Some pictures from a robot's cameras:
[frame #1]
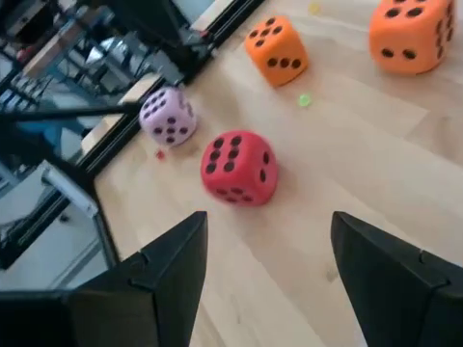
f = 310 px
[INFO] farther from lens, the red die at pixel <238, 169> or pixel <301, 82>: Pixel <301, 82>
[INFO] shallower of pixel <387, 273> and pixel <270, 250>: Pixel <387, 273>
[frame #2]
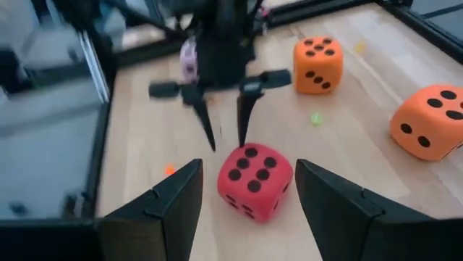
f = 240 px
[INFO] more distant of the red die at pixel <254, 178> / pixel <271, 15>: Pixel <271, 15>
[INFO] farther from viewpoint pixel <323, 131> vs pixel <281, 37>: Pixel <281, 37>
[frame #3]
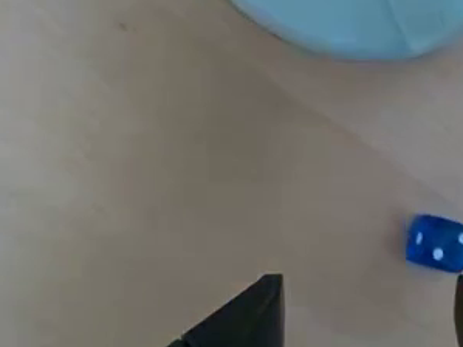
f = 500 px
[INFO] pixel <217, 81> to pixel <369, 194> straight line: 50mm
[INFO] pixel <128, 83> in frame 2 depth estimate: 579mm
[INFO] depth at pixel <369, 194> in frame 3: 135mm
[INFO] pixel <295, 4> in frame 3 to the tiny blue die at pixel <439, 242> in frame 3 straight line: 73mm
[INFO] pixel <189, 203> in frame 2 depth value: 81mm
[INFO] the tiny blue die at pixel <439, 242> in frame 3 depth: 126mm
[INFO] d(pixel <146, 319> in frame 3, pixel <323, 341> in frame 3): 46mm
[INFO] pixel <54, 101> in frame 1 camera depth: 1921mm
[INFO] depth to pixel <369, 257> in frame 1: 80mm
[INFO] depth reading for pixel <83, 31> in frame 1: 1655mm
